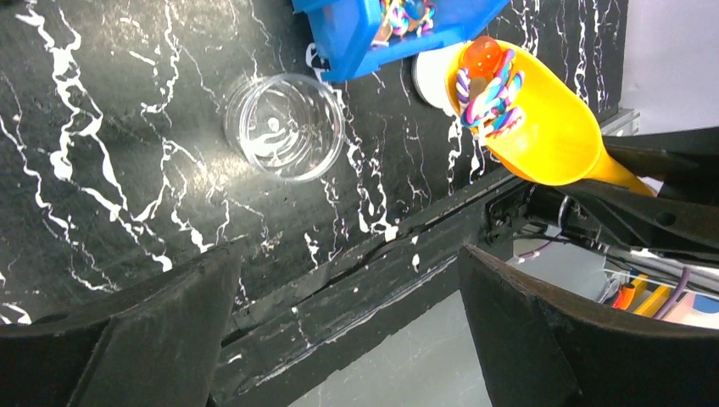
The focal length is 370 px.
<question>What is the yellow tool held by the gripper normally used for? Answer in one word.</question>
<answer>Scooping</answer>
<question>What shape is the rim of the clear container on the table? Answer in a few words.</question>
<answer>Round, like a circle</answer>
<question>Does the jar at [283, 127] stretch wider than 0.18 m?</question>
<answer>nope</answer>
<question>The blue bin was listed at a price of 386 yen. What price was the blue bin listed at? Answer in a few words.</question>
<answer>386 yen</answer>
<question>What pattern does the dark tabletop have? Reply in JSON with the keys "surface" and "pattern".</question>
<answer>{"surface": "dark tabletop", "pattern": "white marble-like veins"}</answer>
